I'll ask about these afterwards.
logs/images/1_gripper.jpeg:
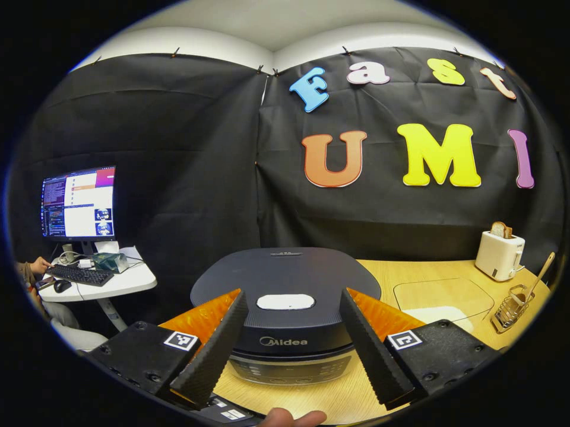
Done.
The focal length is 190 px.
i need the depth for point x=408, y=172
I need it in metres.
0.588 metres
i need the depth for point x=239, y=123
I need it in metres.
0.949 metres
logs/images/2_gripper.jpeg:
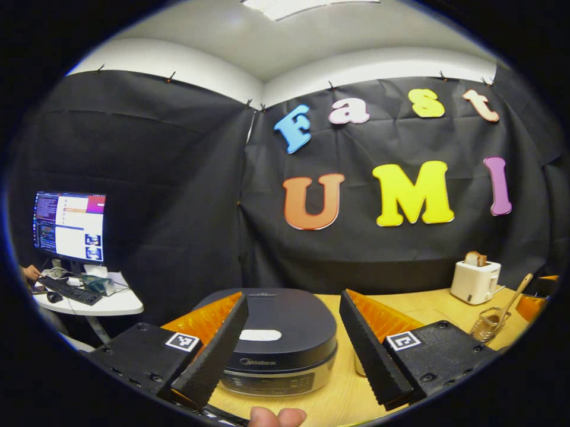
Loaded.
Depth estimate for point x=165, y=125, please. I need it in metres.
0.755 metres
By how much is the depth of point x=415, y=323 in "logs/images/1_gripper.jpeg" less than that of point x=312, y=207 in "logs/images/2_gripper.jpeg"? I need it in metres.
0.791 metres
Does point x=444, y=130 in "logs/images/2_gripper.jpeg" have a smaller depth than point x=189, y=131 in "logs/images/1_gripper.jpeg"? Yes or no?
yes
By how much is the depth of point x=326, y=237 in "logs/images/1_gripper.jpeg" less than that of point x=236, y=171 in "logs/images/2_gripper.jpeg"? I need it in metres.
0.296 metres
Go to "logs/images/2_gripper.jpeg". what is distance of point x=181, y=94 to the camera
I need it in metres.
0.786 metres
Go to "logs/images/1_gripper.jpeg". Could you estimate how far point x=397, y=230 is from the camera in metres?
0.634 metres
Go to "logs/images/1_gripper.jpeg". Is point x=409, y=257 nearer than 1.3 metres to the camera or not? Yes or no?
yes
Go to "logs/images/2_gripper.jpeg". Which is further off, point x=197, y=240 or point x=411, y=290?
point x=197, y=240
